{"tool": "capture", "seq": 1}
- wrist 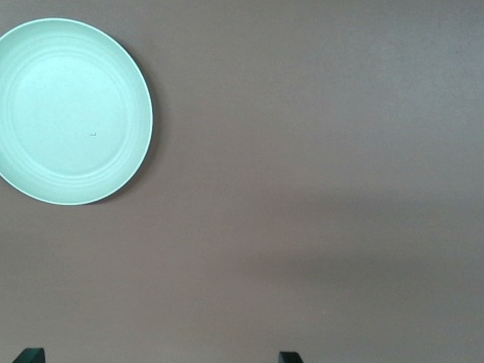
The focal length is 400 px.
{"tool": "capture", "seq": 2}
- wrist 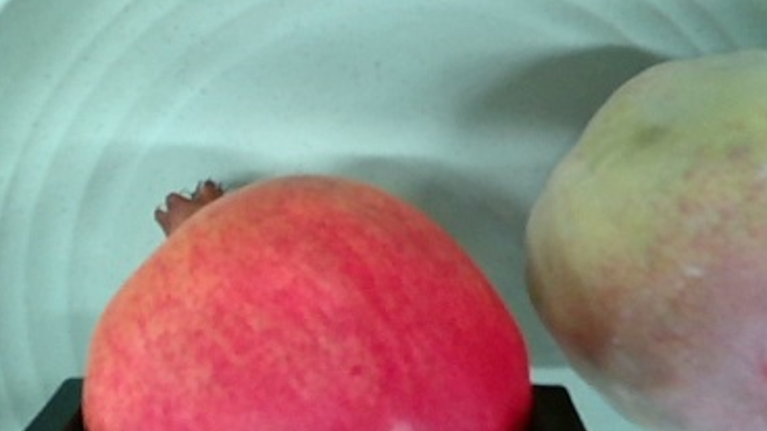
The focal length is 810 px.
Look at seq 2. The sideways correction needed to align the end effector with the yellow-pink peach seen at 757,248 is 7.3 cm right.
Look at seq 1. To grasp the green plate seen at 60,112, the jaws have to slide left.
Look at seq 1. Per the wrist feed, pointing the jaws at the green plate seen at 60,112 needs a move up.
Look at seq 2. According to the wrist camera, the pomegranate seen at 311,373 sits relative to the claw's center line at 2.6 cm up.
